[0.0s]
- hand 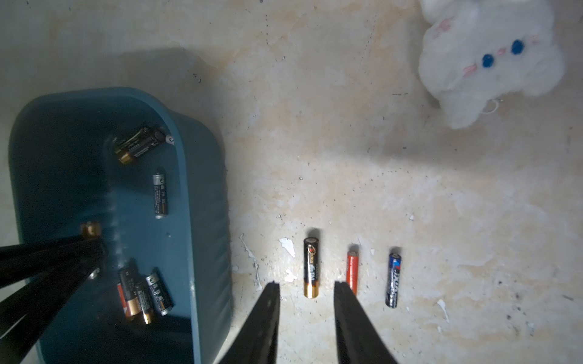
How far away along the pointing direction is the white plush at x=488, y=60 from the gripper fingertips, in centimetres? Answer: 7.8cm
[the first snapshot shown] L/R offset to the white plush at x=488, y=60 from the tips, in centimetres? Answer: 11.0cm right
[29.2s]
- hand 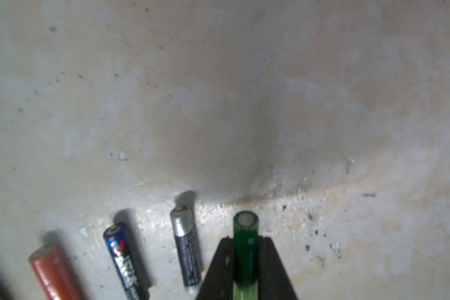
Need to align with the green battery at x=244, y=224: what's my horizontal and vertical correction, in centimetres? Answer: 0.1cm left, 2.1cm up
